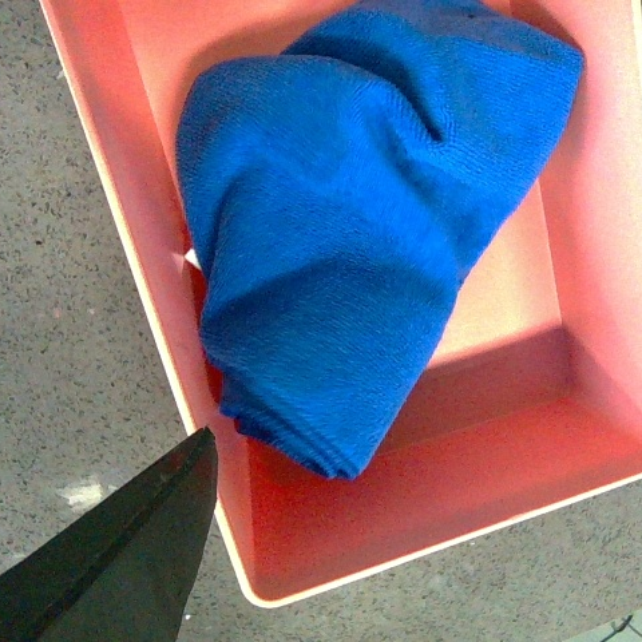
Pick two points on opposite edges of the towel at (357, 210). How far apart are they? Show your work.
Actual span ≈ 16.6 cm
Opposite edges: (184, 108), (466, 275)
Apparent span = √((466 − 184)² + (275 − 108)²) = 328 px
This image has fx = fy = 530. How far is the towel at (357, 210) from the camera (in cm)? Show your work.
Distance = focal length × actual span / apparent span = 530 × 16.6 / 328 = 26.8 cm
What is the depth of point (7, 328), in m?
0.300
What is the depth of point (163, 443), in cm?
32.8
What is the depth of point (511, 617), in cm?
40.4
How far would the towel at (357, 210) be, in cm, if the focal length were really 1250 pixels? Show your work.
Distance = focal length × actual span / apparent span = 1250 × 16.6 / 328 = 63.3 cm
